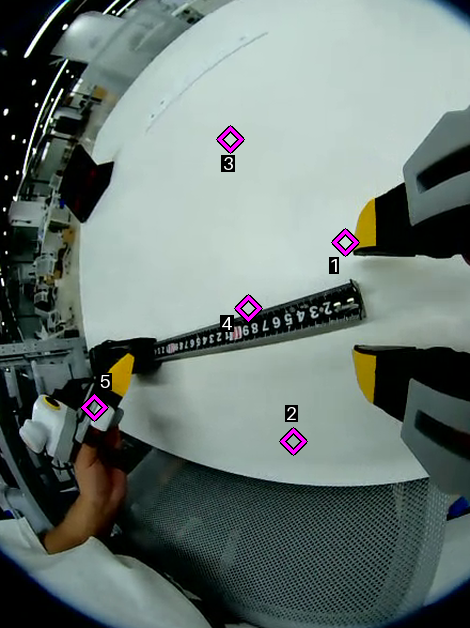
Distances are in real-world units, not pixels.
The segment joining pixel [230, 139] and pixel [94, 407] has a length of 12.7 inches.
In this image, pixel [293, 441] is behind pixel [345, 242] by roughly 1.4 inches.
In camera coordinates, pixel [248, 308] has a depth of 7.6 inches.
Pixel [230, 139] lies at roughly 7.2 inches from the camera.
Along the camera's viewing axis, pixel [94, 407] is 7.8 inches out.
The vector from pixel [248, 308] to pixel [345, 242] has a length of 3.8 inches.
